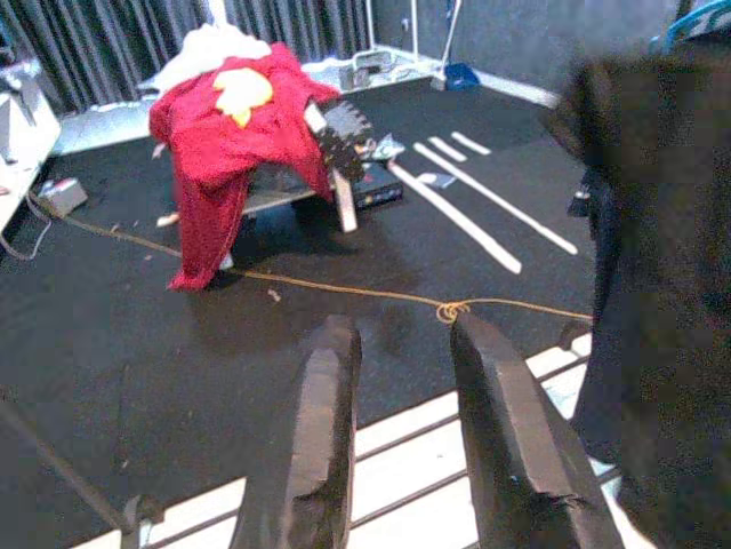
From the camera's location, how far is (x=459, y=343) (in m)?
0.092

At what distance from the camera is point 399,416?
0.977m

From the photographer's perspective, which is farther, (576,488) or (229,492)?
(229,492)

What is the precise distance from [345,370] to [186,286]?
140.8cm

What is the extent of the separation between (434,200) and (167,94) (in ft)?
3.136

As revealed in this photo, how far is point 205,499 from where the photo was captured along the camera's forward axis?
871 mm

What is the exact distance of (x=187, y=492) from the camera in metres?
0.877

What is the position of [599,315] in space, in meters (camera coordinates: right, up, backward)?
(0.315, -0.056, -0.637)

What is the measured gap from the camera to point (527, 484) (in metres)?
0.061

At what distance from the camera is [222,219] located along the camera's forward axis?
1.187m

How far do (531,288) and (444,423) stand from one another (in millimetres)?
458

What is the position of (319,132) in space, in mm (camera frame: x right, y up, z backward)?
(-124, 348, -1135)

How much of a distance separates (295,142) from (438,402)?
27.99 inches

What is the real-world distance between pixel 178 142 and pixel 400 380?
0.798 meters

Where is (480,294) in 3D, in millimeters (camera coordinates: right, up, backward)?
(288, -53, -1214)

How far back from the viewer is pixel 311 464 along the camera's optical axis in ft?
0.200

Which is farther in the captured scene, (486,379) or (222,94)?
(222,94)

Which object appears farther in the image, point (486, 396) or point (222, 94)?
point (222, 94)

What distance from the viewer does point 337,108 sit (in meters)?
1.299

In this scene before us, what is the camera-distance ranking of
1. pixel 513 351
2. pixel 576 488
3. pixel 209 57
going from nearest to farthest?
pixel 576 488 < pixel 513 351 < pixel 209 57

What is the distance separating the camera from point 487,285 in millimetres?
1240

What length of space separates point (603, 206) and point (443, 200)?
1068 mm

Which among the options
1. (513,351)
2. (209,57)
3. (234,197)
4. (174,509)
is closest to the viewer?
(513,351)
